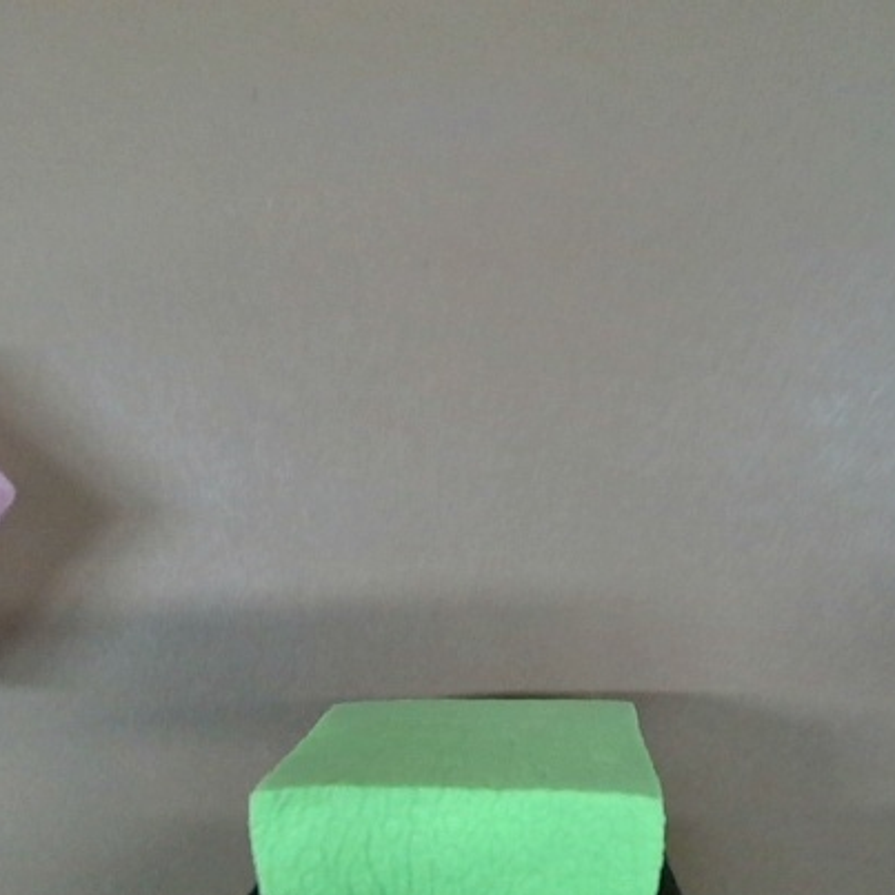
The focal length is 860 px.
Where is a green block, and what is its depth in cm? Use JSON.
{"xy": [456, 853], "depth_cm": 11.6}
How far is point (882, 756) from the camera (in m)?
0.190
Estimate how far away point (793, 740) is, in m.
0.192
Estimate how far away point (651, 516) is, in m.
0.196
